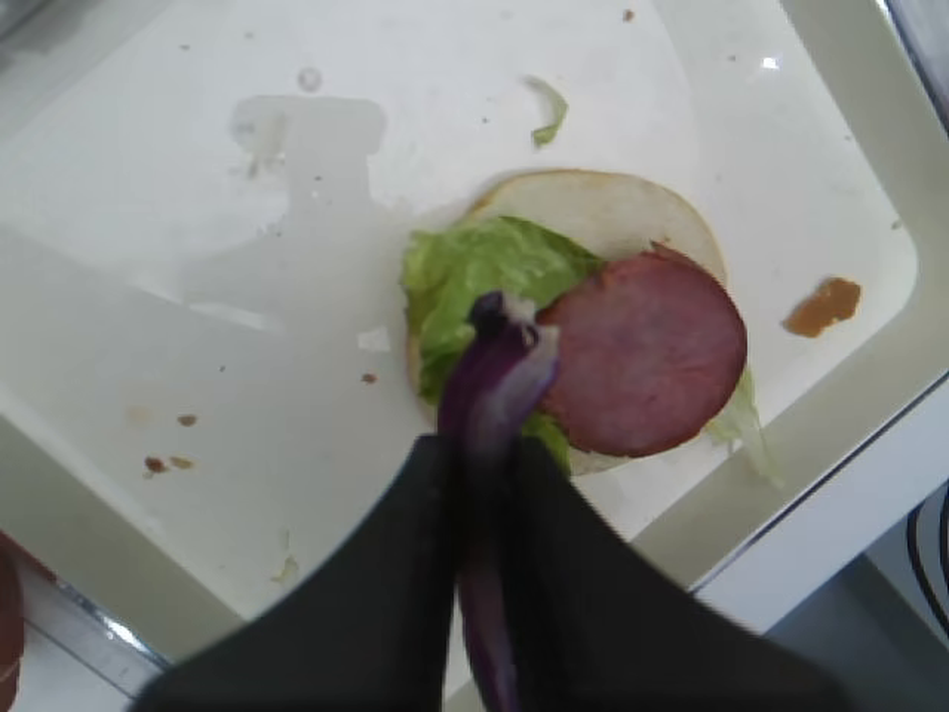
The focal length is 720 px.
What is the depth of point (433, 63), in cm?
19.2
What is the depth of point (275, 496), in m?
0.212
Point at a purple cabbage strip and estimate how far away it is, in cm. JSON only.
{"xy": [501, 377], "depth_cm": 11.1}
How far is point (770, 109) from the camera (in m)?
0.214
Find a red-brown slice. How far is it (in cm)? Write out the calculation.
Position in the image: (654, 340)
Edge pixels: (555, 416), (728, 296)
Span in pixels = sqrt((728 - 555)^2 + (416 - 296)^2) = 211 px
Real span ≈ 5.5 cm
Distance from the camera = focal length * real span / span in pixels = 720 * 5.5 / 211 = 18.8 cm
